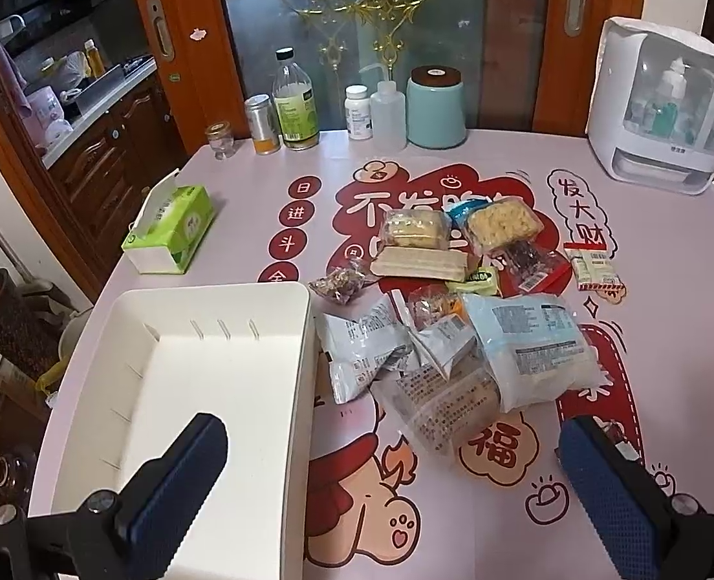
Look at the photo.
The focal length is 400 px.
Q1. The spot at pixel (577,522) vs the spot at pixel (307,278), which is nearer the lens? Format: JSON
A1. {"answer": "spot at pixel (577,522)"}

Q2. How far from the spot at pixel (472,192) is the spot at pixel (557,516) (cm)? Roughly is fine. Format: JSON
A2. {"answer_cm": 47}

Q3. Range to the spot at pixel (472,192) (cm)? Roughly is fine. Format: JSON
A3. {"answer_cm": 59}

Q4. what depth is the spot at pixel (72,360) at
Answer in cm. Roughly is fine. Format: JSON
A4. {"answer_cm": 47}

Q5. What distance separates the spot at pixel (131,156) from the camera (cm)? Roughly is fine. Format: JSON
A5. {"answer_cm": 148}

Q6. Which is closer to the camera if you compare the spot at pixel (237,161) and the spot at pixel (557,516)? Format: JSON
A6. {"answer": "spot at pixel (557,516)"}

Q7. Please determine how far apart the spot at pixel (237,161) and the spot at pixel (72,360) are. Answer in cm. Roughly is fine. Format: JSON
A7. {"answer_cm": 47}

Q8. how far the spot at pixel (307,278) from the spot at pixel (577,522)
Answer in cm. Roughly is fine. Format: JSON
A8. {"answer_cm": 42}

